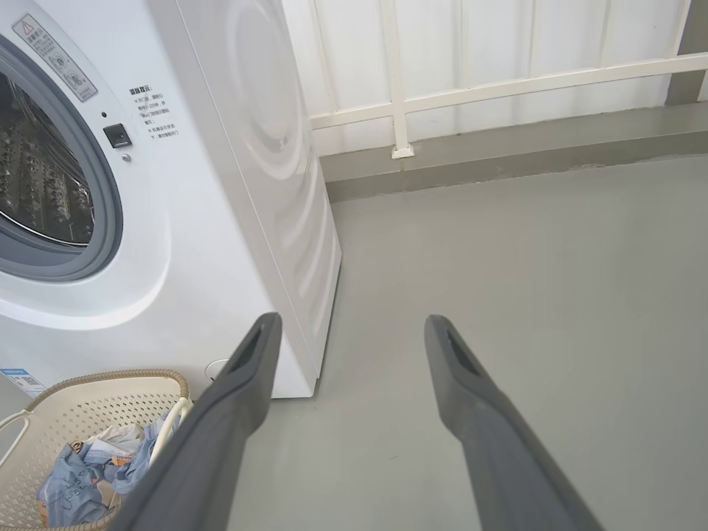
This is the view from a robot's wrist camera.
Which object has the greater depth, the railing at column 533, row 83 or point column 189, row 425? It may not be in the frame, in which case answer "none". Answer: the railing at column 533, row 83
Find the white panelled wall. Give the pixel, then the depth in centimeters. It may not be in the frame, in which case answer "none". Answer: column 497, row 36, 99.5 cm
